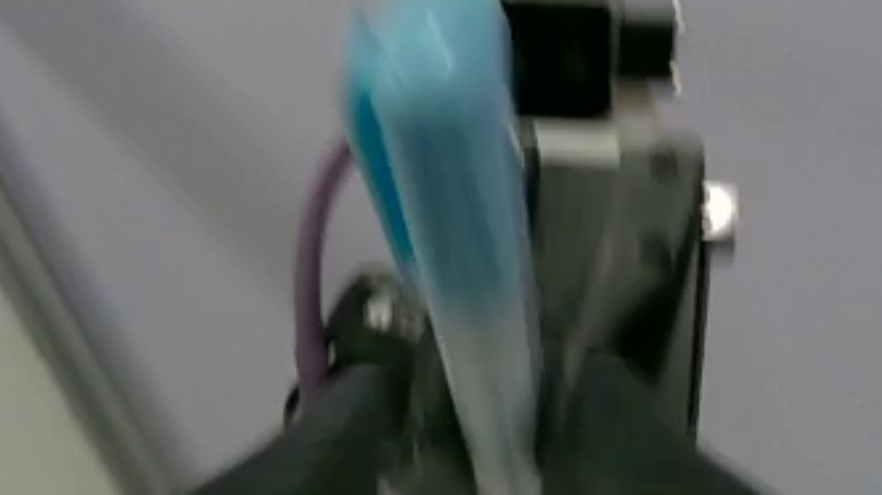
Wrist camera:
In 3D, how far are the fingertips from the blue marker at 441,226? The distance separating the blue marker at 441,226 from the fingertips is 0.026 m.
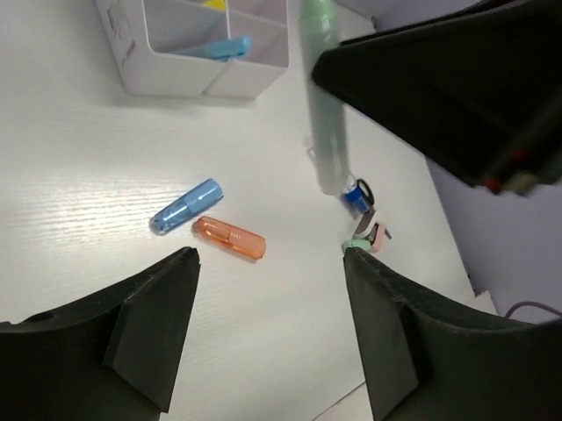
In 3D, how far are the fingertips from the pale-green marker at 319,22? The distance separating the pale-green marker at 319,22 from the fingertips is 0.092 m.
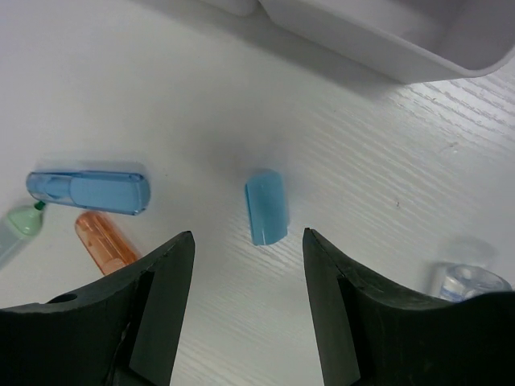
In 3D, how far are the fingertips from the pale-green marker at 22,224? The distance separating the pale-green marker at 22,224 from the fingertips is 0.177 m.
